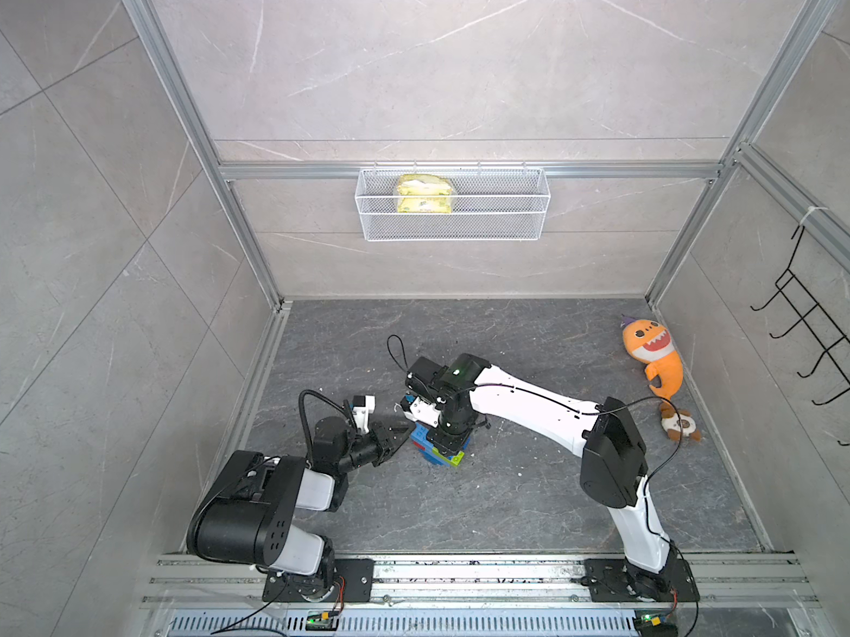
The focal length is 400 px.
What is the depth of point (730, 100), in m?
0.833
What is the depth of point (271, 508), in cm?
46.5
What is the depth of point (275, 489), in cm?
47.7
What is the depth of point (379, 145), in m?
0.905
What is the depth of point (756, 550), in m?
0.799
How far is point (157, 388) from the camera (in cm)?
77.7
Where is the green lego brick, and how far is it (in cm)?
(455, 460), 83.3 cm
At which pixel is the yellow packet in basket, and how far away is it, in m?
(408, 184), 0.881 m
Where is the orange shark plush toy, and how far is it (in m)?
(649, 342), 1.019 m
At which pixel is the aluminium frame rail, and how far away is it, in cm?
(243, 411), 102.7 cm
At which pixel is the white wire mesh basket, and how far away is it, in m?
(392, 204), 0.907 m
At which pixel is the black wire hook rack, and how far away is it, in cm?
(788, 285), 77.3 cm
